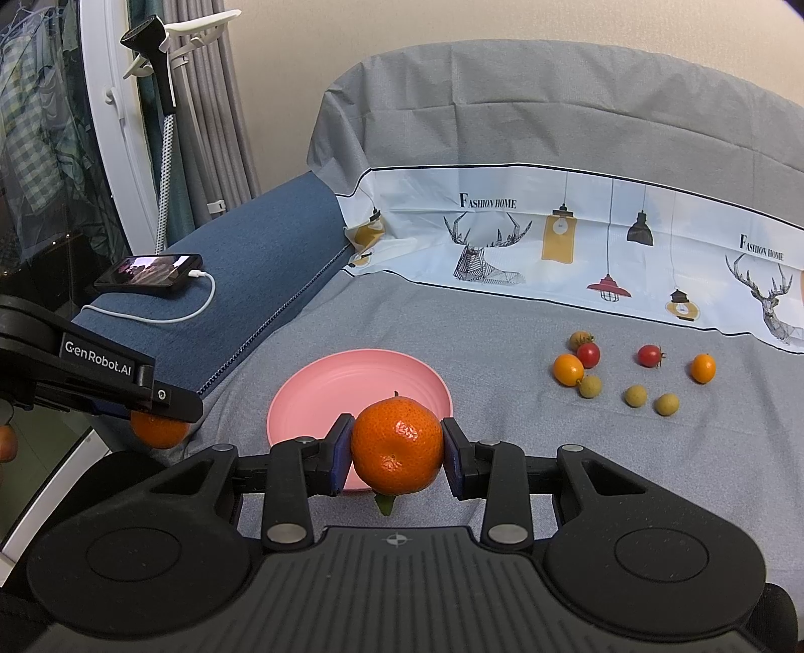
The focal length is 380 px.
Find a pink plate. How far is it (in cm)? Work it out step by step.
Pixel: (347, 382)
Edge pixels: (270, 404), (440, 377)
Size in pixels = sqrt((440 - 270)^2 + (404 - 377)^2) = 172 px
Physical size ≈ 19.1 cm
Distance = focal length * physical size / size in pixels = 380 * 19.1 / 172 = 42.2 cm
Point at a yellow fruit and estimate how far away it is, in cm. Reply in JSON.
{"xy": [568, 370], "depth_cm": 40.5}
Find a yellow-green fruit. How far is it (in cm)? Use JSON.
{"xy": [666, 404], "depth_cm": 34.6}
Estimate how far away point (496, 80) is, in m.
0.558
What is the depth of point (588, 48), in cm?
47.8
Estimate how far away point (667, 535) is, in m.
0.047
